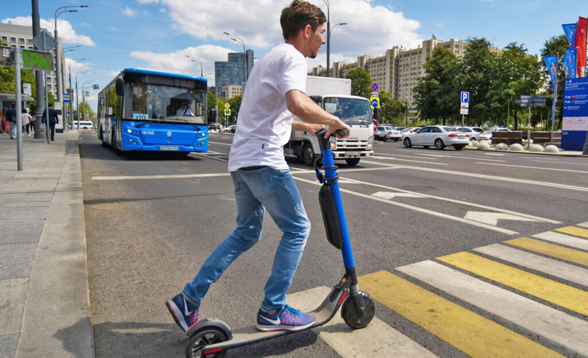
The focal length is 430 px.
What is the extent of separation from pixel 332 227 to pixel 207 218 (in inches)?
146

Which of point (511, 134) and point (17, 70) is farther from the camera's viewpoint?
point (511, 134)

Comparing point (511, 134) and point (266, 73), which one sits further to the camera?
point (511, 134)

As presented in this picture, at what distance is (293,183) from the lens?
2.39 metres

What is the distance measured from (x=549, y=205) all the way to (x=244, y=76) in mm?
27388

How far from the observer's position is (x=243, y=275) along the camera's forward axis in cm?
366

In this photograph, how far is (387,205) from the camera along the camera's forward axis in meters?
7.00

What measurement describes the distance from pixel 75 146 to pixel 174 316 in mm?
19812

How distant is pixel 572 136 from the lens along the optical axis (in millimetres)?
23969

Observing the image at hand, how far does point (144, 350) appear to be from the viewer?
2.44m

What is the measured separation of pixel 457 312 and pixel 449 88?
5446 cm

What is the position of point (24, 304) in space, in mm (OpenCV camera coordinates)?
(-1747, 819, 2820)

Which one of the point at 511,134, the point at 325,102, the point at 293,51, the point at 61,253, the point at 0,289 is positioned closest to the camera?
the point at 293,51

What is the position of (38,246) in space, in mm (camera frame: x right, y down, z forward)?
(-2411, 636, 4094)

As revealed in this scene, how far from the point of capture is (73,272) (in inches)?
137

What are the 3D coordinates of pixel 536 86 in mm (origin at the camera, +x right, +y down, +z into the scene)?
(25916, -9930, 46500)

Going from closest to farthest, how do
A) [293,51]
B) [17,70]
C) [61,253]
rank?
[293,51], [61,253], [17,70]

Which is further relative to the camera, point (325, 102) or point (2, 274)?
point (325, 102)

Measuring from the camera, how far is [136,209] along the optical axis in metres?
6.53

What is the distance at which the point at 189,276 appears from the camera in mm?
3650

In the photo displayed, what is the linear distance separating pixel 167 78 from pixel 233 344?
12.9 m

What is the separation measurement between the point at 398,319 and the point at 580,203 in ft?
19.7

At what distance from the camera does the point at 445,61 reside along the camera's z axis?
178ft
